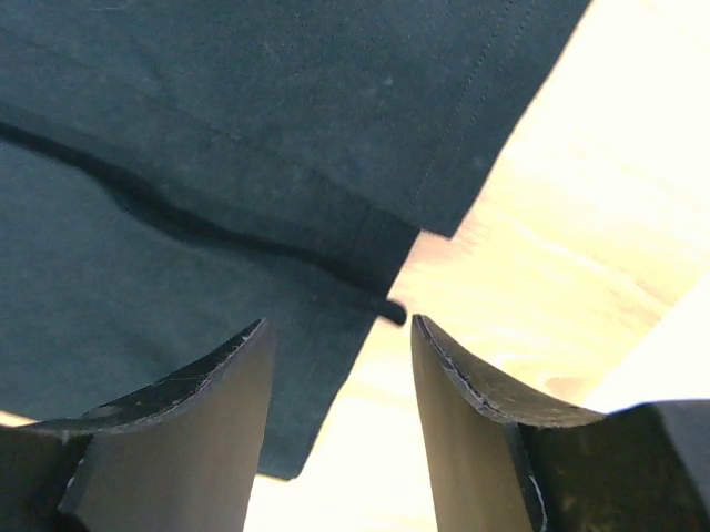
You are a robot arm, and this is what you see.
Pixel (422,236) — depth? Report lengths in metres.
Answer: I'd say 0.171 metres.
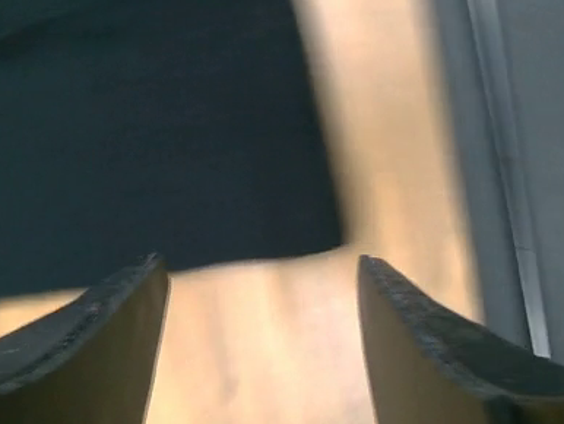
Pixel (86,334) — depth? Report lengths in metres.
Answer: I'd say 0.094 metres.
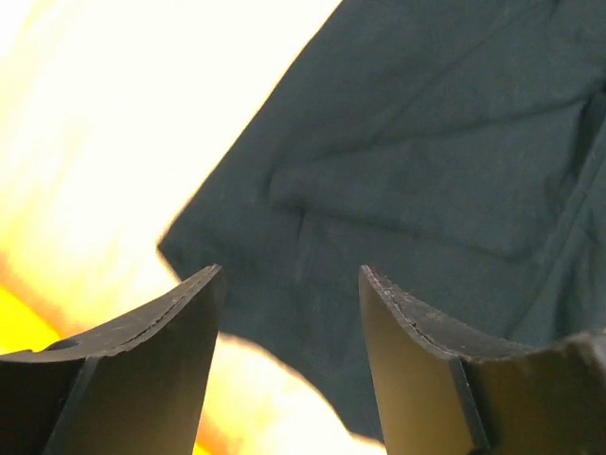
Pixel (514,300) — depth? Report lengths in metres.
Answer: I'd say 0.255 metres.
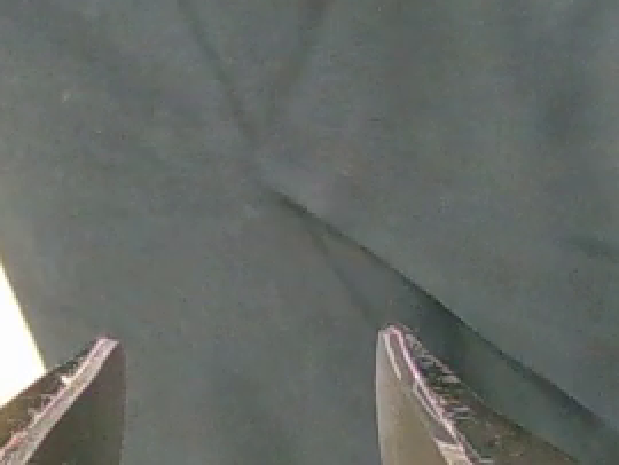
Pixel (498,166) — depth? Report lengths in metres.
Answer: I'd say 0.195 metres.
